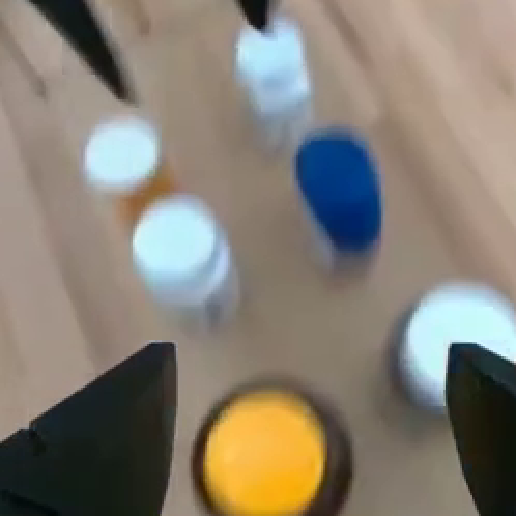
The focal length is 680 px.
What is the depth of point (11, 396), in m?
0.46
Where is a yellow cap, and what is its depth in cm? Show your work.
Position in the image: (264, 463)
Edge pixels: (204, 460), (324, 460)
Span in pixels = 324 − 204 = 120 px
Real span ≈ 4.7 cm
Depth = focal length × real span ÷ span in pixels = 680 × 4.7 ÷ 120 = 26.6 cm
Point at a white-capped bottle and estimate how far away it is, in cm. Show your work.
Position in the image: (272, 75)
Edge pixels: (243, 90), (310, 76)
Span in pixels = √((310 − 243)² + (90 − 76)²) = 68 px
Real span ≈ 4.1 cm
Depth = focal length × real span ÷ span in pixels = 680 × 4.1 ÷ 68 = 41.0 cm
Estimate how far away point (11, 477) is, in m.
0.06
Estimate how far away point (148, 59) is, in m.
0.50
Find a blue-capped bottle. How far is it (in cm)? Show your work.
Position in the image: (332, 162)
Edge pixels: (306, 207), (380, 186)
Span in pixels = √((380 − 306)² + (207 − 186)²) = 77 px
Real span ≈ 3.9 cm
Depth = focal length × real span ÷ span in pixels = 680 × 3.9 ÷ 77 = 34.4 cm
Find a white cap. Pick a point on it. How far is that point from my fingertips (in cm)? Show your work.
Where the fingertips would meet: at (322, 371), depth ≈ 10.9 cm
White cap: at (465, 311), depth ≈ 29.3 cm
Forward = object depth − fingertip depth = 29.3 − 10.9 = 18.4 cm
Right of the fingertips ≈ 8.0 cm
Down from the fingertips ≈ 0.5 cm
Straight-line distance = √(forward² + right² + down²) = √(18.4² + 8.0² + 0.5²) = 20.1 cm
